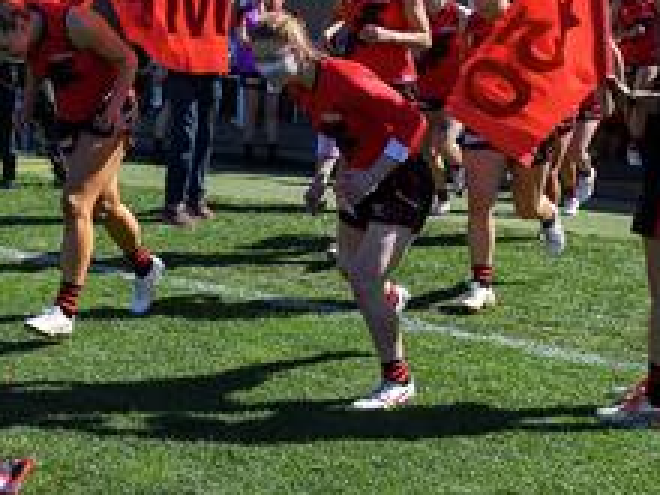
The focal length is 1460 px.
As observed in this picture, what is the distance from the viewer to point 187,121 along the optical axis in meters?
11.0

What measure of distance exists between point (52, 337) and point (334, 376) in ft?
5.04

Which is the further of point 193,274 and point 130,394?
point 193,274

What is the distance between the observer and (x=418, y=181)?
649cm

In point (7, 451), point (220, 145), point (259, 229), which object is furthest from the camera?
point (220, 145)

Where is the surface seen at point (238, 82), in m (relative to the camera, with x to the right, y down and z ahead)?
(-1.00, -1.80, 15.91)

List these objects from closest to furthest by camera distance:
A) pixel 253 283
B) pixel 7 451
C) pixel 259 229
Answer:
pixel 7 451 → pixel 253 283 → pixel 259 229

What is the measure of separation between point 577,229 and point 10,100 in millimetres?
5040

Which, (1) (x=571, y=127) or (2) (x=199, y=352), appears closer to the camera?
(2) (x=199, y=352)

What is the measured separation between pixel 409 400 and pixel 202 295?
2392mm

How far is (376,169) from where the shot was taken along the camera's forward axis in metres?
6.36

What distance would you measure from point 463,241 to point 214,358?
152 inches

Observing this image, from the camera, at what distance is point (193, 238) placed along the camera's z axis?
1056 cm

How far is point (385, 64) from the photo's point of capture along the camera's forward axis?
924 cm

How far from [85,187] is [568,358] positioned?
2.60 meters

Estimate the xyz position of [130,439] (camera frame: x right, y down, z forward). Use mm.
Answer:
(-807, 778, 5897)

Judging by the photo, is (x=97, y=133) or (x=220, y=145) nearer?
(x=97, y=133)

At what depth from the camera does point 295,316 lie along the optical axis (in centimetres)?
819

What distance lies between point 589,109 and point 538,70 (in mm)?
4130

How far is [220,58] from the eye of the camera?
7651mm

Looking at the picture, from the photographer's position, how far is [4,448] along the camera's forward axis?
570 centimetres

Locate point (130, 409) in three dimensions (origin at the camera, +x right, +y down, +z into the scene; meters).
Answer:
(-0.87, 0.70, 6.32)

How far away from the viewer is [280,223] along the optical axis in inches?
446
